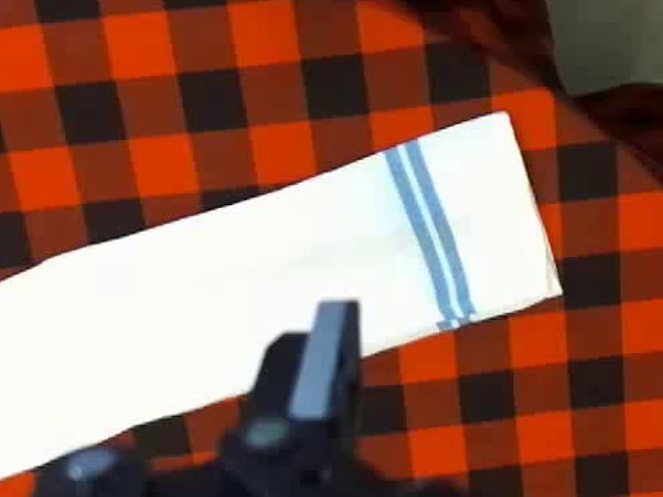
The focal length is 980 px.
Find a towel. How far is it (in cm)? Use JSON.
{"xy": [122, 336], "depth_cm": 69.7}
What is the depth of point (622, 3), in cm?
131.4
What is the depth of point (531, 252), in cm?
68.3
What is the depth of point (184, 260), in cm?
68.1
